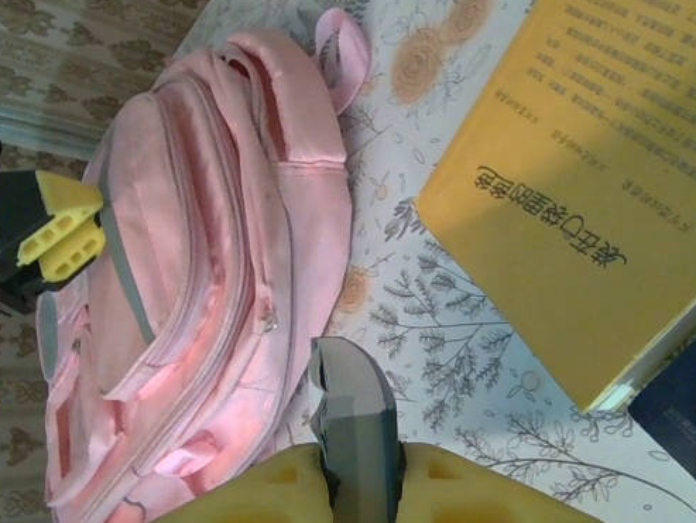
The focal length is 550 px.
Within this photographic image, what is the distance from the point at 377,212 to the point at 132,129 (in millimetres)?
193

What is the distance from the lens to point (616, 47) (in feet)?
0.700

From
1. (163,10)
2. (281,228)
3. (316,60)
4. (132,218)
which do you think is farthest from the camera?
(163,10)

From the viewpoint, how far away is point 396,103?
33.9 cm

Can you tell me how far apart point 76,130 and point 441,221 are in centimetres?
78.6

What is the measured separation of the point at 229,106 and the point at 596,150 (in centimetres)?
23.3

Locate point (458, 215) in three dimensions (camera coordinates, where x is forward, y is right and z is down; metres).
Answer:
(0.269, 0.054, -0.022)

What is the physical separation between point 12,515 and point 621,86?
0.823 m

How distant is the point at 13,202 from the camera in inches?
13.13

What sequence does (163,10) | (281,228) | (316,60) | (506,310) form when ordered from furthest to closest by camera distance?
(163,10) > (316,60) > (281,228) > (506,310)

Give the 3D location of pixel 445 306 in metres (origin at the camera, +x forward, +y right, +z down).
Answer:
(0.289, 0.051, 0.023)

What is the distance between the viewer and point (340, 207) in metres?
0.360

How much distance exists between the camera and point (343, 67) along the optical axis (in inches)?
15.15

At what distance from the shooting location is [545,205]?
0.755 feet

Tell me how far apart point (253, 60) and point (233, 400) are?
22.3 centimetres

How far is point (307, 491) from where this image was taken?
0.244 ft

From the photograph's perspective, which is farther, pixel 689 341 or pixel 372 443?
pixel 689 341

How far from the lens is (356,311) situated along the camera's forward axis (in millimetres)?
346

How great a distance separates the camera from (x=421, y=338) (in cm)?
30.0

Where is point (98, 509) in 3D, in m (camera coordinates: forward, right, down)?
(0.437, -0.199, 0.198)

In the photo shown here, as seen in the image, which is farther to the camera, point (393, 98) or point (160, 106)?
point (160, 106)

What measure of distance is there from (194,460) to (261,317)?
0.133m
